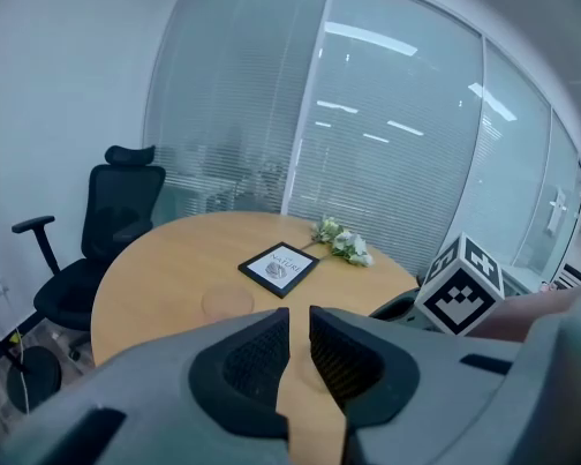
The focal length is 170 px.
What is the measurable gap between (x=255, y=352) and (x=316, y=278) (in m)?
0.43

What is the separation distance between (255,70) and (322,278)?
3.539 ft

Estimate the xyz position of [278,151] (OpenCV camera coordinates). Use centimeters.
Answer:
(-6.6, -43.8, 88.6)

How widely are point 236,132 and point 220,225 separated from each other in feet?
1.85

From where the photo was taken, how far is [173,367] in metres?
0.05

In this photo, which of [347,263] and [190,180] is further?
[190,180]

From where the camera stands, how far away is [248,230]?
699 mm

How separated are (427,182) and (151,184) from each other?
5.263 feet

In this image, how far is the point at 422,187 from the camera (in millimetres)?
844

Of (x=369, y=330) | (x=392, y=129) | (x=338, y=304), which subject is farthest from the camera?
(x=392, y=129)

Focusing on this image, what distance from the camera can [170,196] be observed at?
3.476 feet

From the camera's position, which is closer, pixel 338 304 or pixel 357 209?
pixel 338 304

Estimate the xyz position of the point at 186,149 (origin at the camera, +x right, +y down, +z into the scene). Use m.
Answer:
(-0.654, -0.511, 0.925)

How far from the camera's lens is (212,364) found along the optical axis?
2.20 inches

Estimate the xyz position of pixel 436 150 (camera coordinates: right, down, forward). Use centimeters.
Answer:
(83.0, -45.5, 75.4)

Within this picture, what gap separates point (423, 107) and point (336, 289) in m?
1.05

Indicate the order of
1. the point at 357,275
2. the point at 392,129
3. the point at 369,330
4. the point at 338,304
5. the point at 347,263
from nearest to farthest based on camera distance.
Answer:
1. the point at 369,330
2. the point at 338,304
3. the point at 357,275
4. the point at 347,263
5. the point at 392,129

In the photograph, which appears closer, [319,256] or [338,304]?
[338,304]

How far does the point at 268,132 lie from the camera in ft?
2.79

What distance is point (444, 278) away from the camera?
0.13m

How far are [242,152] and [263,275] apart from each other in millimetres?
751

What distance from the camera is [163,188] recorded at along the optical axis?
3.417 ft

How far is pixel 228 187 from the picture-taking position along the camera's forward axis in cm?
99.0
